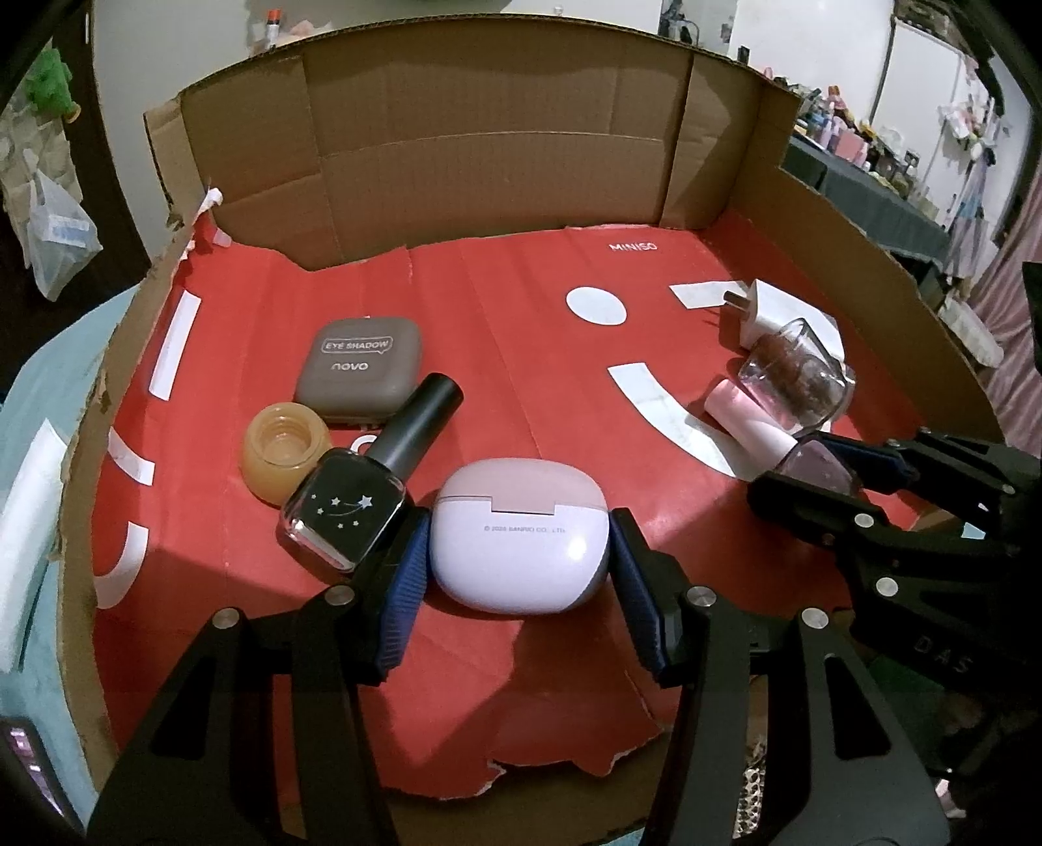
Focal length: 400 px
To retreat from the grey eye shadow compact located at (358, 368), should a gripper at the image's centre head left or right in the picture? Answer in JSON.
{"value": "right"}
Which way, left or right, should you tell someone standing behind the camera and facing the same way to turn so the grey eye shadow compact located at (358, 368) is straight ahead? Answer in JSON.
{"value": "left"}
